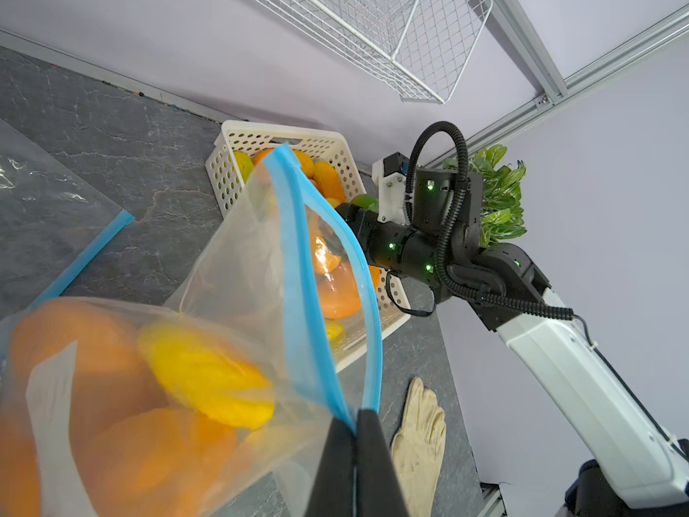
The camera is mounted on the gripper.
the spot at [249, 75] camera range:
50.1 cm
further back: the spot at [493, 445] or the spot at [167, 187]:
The spot at [493, 445]
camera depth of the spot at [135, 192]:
40.3 cm
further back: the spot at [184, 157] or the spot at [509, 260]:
The spot at [184, 157]
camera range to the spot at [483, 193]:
53.8 cm
